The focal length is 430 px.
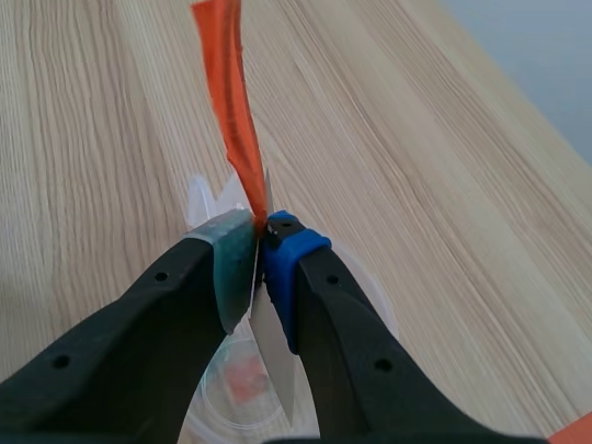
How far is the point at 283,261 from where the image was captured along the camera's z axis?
0.103 meters

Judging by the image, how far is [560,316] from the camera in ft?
1.011

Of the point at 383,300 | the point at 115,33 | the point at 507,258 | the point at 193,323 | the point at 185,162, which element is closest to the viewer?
the point at 193,323

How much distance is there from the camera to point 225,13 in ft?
0.333

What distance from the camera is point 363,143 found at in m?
0.358

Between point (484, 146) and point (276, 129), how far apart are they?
0.651 feet

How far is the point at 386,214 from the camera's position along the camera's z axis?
321 mm

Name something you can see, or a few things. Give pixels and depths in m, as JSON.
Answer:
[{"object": "orange tag", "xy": [230, 89], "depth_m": 0.108}]

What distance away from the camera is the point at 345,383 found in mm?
66

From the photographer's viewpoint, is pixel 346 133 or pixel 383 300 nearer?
pixel 383 300

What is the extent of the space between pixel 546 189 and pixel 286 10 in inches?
12.18

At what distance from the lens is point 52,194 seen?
26.5 centimetres

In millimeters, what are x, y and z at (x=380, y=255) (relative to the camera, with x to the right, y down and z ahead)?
(59, 24, 299)

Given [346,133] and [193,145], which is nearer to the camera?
[193,145]

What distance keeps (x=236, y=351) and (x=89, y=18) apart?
1.016 feet

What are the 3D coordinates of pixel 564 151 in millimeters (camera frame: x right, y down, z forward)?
(270, -71, 424)

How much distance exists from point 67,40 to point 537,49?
596 millimetres

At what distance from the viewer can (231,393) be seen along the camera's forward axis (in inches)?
8.92
